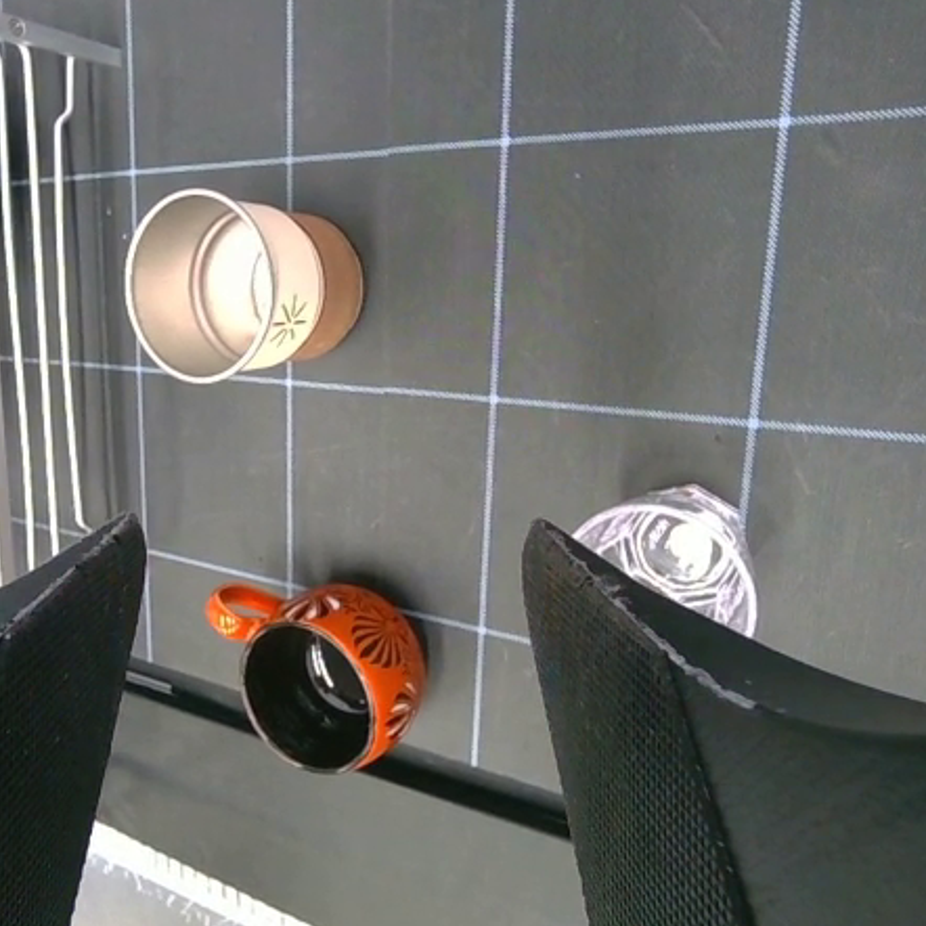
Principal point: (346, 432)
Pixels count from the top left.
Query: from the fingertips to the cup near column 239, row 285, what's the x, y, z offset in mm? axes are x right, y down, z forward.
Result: (-49, -89, 248)
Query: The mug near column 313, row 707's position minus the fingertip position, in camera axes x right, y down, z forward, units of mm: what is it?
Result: (-14, 116, 252)
